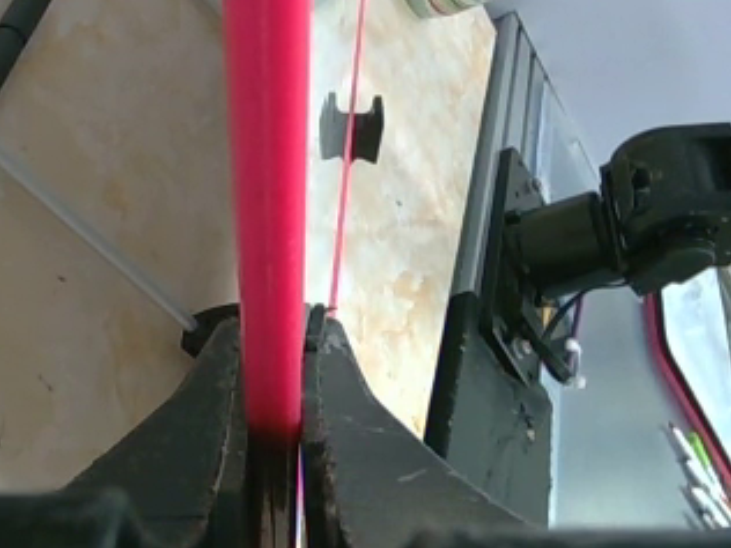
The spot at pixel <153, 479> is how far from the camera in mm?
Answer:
~84 mm.
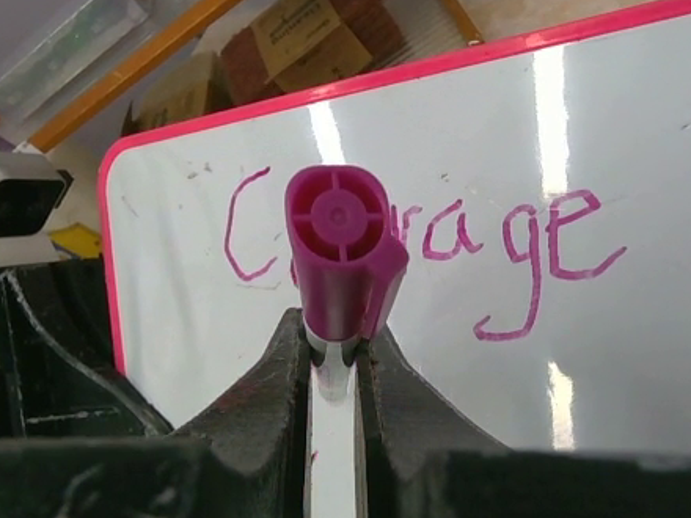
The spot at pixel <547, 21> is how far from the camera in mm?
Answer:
~460 mm.
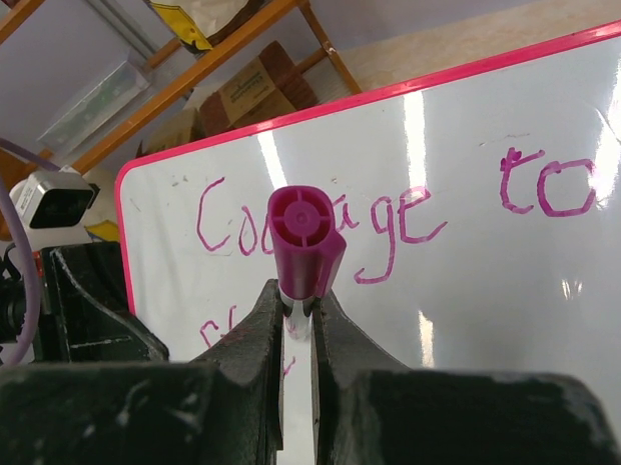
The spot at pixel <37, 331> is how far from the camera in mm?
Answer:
~293 mm.
